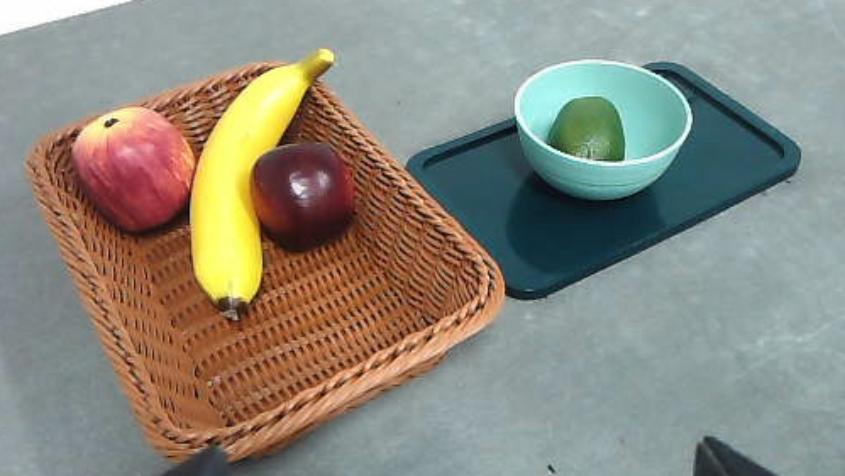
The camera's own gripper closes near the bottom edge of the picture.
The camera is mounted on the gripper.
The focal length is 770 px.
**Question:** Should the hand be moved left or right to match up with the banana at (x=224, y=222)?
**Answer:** Left

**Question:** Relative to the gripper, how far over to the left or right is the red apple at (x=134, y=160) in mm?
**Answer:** 203 mm to the left

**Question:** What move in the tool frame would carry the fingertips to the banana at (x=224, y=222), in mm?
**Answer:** 148 mm to the left; 61 mm down; 347 mm forward

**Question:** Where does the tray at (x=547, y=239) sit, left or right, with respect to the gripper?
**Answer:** Right

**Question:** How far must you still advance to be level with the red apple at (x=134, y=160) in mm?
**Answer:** 363 mm

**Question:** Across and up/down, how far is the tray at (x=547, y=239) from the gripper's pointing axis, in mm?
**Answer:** 56 mm to the right; 88 mm down

